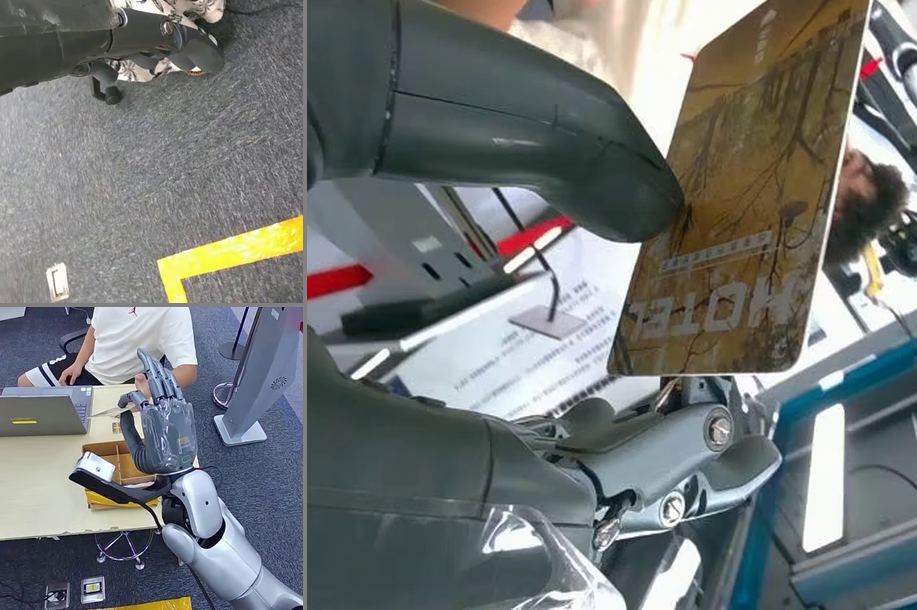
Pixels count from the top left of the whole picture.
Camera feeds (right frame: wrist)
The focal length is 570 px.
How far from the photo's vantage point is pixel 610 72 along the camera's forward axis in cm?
84.9

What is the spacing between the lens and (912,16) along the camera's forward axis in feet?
7.700

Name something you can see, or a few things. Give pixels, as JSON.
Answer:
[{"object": "room key", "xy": [746, 186]}]

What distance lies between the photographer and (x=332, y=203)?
1172 millimetres

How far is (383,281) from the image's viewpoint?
1177 mm

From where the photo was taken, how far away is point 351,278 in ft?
3.855

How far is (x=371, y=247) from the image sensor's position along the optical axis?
3.825ft
